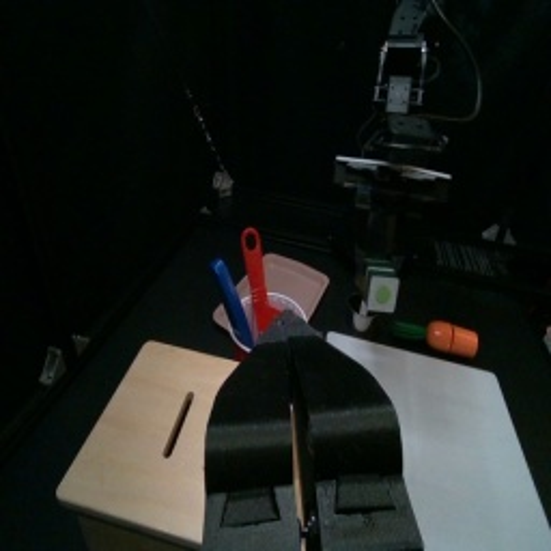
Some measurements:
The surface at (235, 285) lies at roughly 68.1 cm from the camera.
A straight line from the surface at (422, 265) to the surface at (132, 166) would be 62.5 cm long.
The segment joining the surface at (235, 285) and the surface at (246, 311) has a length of 22.1 cm.
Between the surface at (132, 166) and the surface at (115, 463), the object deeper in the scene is the surface at (132, 166).
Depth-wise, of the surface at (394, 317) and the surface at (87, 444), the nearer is the surface at (87, 444).
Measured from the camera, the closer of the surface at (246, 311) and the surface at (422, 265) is the surface at (246, 311).
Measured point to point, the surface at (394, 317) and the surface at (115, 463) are 49.9 cm apart.
